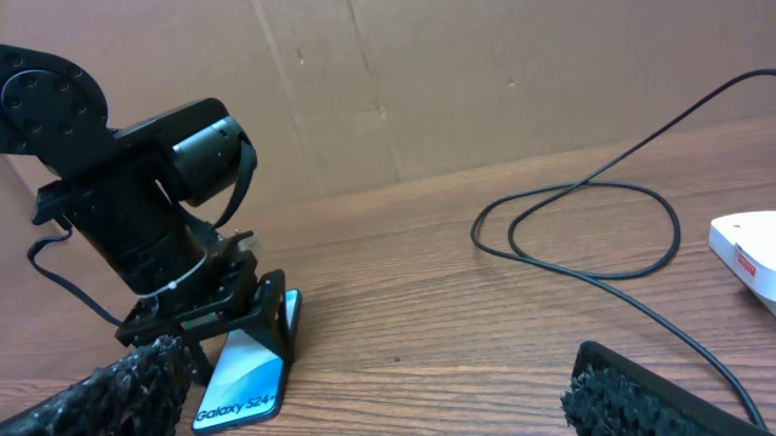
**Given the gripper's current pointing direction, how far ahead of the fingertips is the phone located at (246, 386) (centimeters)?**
16.9 centimeters along the approach axis.

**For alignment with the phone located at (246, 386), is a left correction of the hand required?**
yes

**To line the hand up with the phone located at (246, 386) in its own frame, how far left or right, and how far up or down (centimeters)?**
Shift 11.8 centimeters to the left and 19.8 centimeters down.

